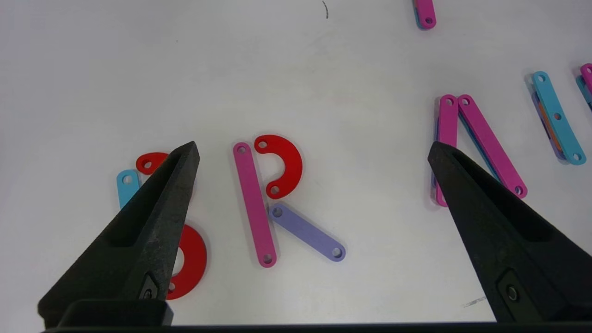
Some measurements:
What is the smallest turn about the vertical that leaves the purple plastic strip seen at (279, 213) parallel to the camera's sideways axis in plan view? ~34°
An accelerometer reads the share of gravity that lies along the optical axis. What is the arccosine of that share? ~15°
